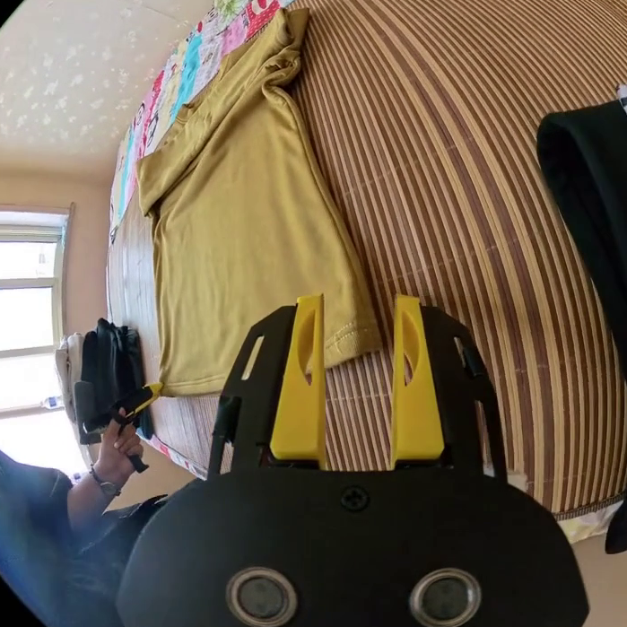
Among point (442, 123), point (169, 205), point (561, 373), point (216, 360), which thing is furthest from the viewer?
point (169, 205)

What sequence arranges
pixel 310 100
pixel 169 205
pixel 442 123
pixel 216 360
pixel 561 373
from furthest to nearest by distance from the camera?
pixel 169 205
pixel 216 360
pixel 310 100
pixel 442 123
pixel 561 373

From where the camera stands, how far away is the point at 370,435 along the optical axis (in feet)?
0.67

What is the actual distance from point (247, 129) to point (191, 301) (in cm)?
26.8

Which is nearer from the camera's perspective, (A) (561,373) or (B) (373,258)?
(A) (561,373)

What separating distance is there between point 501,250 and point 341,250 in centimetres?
12.4

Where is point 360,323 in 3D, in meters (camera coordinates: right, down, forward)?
(0.036, 0.008, 0.192)

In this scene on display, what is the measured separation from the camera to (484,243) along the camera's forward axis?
14.1 centimetres

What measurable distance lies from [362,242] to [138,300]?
0.69 meters

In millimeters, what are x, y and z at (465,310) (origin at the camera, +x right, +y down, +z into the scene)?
(105, -1, 153)

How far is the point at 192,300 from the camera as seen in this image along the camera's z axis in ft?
1.25

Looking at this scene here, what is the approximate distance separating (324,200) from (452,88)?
15.4 cm

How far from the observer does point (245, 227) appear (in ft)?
0.96

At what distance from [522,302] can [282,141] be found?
0.29 m

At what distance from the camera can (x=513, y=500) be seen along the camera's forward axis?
0.118 feet

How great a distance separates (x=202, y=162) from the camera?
362 millimetres

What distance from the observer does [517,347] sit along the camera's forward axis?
0.429 ft

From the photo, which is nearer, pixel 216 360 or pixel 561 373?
pixel 561 373

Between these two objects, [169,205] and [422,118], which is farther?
[169,205]

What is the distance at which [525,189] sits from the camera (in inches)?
4.64

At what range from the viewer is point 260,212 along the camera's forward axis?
274mm

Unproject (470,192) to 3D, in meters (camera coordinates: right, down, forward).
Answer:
(0.109, -0.087, 0.143)

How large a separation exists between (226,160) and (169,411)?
51.7cm
